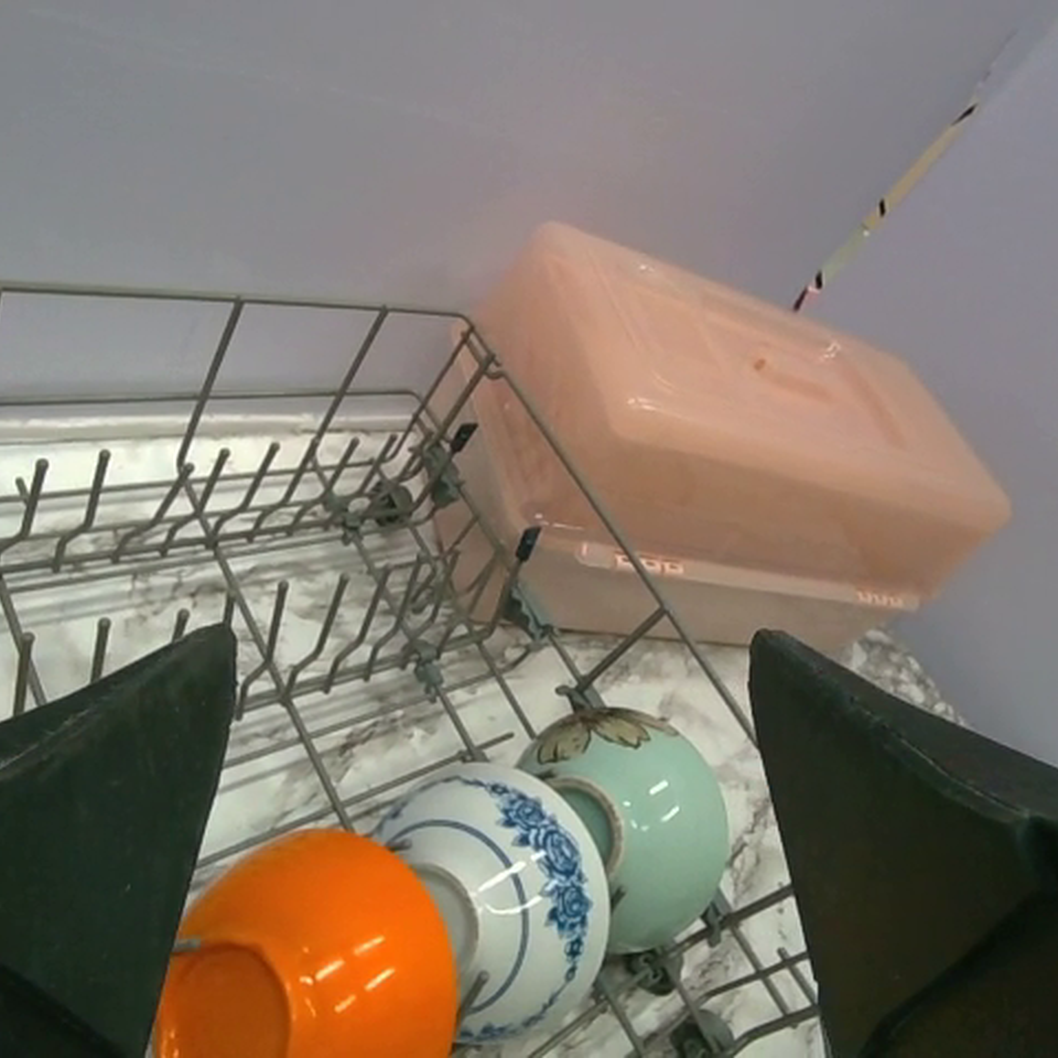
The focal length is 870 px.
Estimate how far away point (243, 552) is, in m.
0.54
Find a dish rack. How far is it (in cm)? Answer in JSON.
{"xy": [261, 508], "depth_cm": 54.3}
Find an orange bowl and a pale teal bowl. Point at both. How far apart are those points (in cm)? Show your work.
Orange bowl: at (325, 957), depth ≈ 28.6 cm
Pale teal bowl: at (633, 776), depth ≈ 40.1 cm
Difference across the image ≈ 12.0 cm
Depth difference = 40.1 − 28.6 = 11.5 cm
Total distance = √(difference across the image² + depth difference²) = √(12.0² + 11.5²) = 16.6 cm
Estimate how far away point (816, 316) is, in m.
0.91
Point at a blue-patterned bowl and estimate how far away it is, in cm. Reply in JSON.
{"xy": [501, 849], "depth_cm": 34.5}
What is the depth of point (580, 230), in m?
0.61
